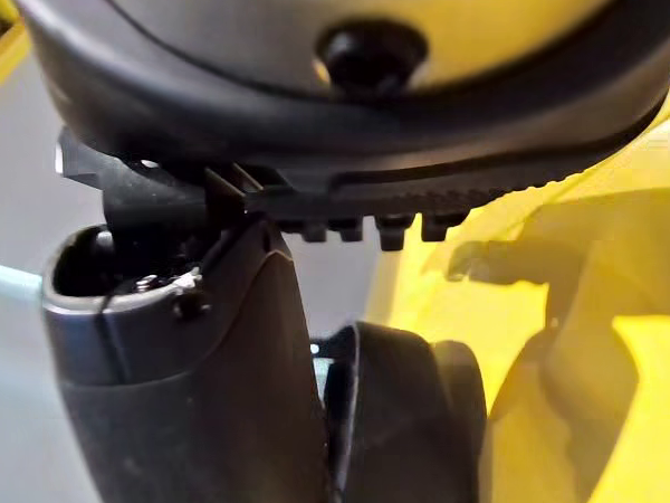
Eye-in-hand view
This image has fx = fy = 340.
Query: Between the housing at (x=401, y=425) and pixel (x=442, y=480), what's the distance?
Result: 1.7 cm
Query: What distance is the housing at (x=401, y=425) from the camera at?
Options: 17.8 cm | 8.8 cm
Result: 8.8 cm
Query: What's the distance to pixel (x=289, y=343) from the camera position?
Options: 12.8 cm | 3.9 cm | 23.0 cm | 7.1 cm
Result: 7.1 cm
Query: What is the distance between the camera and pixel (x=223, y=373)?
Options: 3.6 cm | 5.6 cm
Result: 5.6 cm
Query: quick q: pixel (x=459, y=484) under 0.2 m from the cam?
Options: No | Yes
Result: Yes
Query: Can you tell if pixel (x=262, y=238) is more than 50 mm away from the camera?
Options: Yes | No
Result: Yes
